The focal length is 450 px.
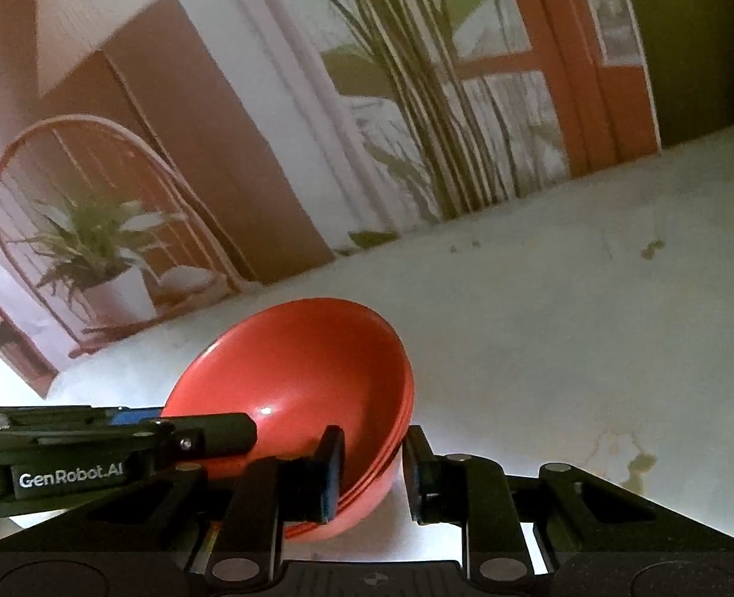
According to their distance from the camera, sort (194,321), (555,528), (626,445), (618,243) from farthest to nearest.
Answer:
(194,321), (618,243), (626,445), (555,528)

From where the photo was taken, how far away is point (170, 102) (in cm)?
41.7

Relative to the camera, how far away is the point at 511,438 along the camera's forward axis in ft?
0.712

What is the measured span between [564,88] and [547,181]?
0.099 metres

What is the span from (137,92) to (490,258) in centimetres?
39.7

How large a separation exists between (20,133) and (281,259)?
0.404m

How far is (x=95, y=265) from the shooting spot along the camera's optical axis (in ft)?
1.889

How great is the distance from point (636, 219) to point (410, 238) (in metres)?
0.207

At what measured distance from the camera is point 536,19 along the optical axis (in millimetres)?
329

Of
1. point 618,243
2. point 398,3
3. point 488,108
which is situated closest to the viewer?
point 618,243

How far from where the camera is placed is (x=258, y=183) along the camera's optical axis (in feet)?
1.575

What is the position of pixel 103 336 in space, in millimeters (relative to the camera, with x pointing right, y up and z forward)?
(-446, -58, 678)

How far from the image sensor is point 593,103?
0.368 m

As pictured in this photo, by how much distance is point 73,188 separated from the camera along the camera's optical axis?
49.2 centimetres

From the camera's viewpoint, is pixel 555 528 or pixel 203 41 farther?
pixel 203 41

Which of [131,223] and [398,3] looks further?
[131,223]

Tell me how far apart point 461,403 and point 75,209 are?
1.802 ft

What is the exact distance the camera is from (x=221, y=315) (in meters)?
0.482

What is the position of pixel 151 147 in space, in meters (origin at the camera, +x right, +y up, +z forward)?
(-0.242, 0.173, 0.454)

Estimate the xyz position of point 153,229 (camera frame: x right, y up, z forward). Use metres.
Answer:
(-0.270, 0.091, 0.529)

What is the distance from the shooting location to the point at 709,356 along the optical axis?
0.189 meters

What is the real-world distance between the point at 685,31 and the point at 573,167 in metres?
0.195

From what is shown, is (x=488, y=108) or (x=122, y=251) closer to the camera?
(x=488, y=108)
